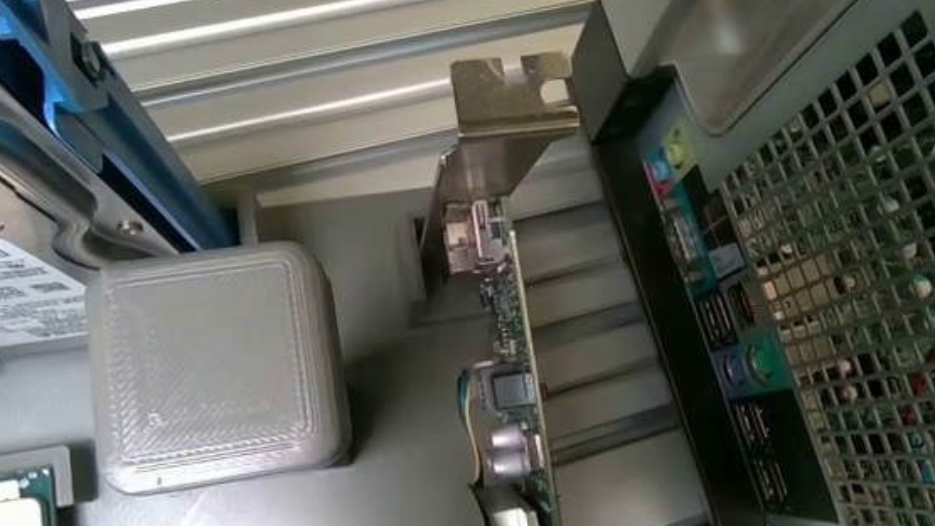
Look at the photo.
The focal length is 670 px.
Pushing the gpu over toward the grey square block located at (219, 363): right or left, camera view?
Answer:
Left
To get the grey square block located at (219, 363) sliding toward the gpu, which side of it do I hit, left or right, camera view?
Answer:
Left
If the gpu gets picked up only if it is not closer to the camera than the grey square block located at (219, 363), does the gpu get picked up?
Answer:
Yes
